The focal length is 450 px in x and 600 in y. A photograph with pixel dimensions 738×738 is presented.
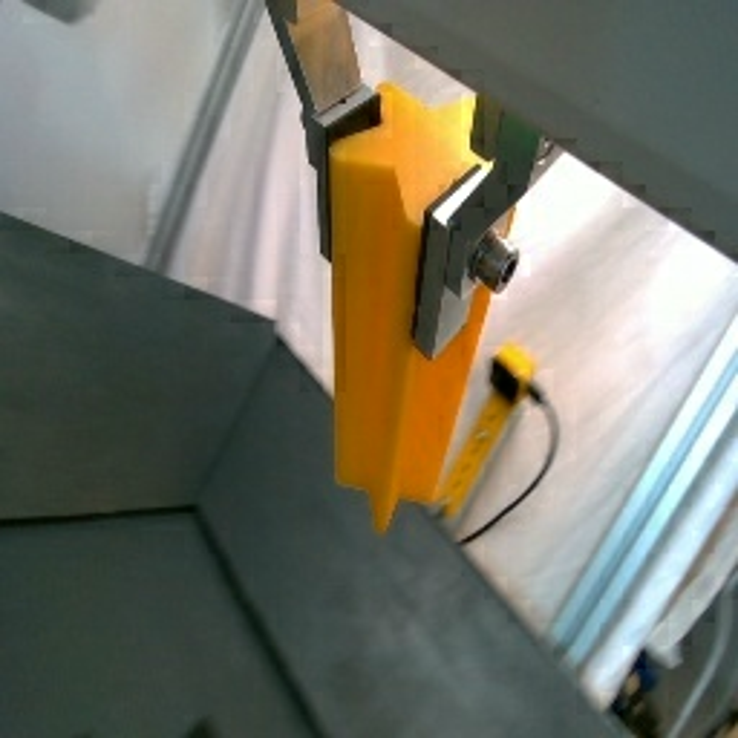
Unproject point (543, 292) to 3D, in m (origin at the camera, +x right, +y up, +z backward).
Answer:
(0.240, 0.078, -0.590)

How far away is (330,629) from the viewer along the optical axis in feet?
1.512

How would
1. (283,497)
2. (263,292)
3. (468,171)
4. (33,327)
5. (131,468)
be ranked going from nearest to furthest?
1. (468,171)
2. (33,327)
3. (131,468)
4. (283,497)
5. (263,292)

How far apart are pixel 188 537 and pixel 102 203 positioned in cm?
68.9

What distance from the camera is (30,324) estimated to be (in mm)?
413

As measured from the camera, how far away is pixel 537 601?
0.543 m

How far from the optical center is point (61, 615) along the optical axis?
1.184 ft

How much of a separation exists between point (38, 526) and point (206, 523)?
0.169 metres

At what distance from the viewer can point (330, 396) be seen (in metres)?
0.619

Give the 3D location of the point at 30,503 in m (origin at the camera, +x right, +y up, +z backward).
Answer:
(-0.294, -0.088, -0.398)

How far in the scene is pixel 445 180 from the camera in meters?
0.123

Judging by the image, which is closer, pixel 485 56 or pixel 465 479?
pixel 485 56

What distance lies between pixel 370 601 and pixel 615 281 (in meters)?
0.408

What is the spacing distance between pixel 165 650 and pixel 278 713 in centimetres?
11.1

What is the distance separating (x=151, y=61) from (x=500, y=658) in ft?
3.267

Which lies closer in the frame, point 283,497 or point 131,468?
point 131,468

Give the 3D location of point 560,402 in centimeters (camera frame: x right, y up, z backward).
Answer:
(25.0, -2.8, -56.0)

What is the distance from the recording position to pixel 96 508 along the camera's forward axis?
1.461 ft

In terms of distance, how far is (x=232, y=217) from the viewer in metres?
0.933

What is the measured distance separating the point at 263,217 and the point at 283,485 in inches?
19.09

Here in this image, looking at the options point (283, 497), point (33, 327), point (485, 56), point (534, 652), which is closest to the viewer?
point (485, 56)

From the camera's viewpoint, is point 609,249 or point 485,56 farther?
point 609,249

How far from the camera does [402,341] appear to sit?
0.478 feet
